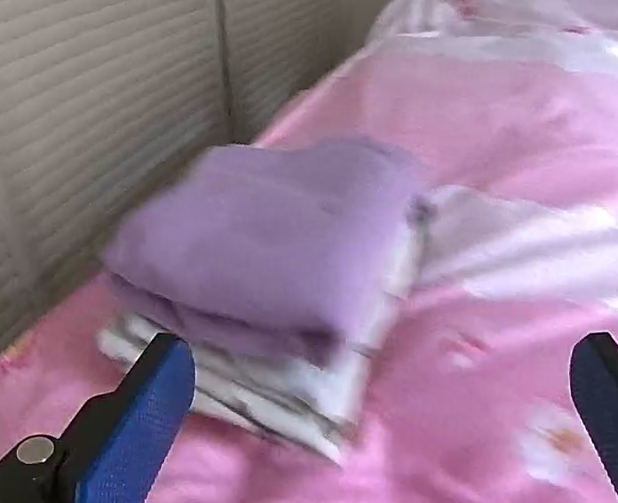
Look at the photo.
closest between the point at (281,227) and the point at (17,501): the point at (17,501)
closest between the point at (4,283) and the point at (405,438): the point at (405,438)
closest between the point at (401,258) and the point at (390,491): the point at (390,491)
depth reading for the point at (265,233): 0.328 m
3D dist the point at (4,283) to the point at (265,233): 0.900 m
